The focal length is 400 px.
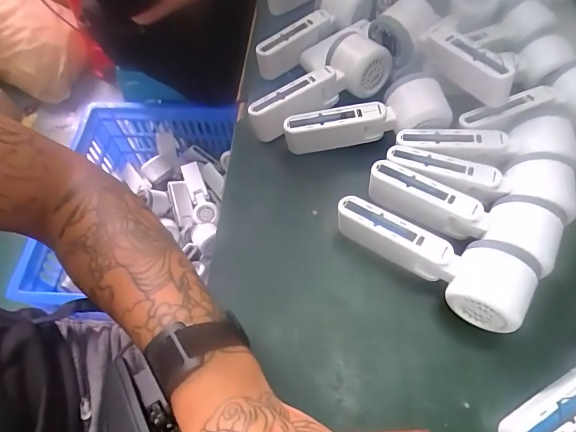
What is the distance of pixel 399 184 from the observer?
34.6 cm

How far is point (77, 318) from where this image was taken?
0.483 metres

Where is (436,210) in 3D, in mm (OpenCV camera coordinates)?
(128, -5, 335)

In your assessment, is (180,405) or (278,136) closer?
(180,405)

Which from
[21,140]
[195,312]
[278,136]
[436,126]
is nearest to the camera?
[195,312]

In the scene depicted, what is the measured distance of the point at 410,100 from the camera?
0.379m

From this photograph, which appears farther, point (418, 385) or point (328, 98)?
point (328, 98)

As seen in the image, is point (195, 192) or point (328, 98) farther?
point (195, 192)

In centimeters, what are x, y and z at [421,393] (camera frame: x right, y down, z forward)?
(10.3, 13.7, 30.0)

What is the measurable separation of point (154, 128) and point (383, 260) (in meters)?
0.722

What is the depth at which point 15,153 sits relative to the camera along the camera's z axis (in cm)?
29.6

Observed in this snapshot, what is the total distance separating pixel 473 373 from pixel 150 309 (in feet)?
0.813

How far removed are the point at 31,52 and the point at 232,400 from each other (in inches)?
60.15

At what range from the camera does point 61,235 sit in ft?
1.050

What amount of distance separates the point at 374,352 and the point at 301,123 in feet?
0.727

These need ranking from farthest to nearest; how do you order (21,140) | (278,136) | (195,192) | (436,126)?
1. (195,192)
2. (278,136)
3. (436,126)
4. (21,140)

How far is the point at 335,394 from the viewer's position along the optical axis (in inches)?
12.01

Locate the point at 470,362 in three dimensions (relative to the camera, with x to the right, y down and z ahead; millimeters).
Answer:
(146, 117, 309)

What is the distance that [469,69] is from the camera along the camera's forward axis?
355 mm

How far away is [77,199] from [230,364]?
0.585ft

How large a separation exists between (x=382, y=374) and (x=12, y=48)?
1.592 meters

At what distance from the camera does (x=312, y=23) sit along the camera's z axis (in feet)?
1.449

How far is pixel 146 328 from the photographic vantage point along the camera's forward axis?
26.6 cm
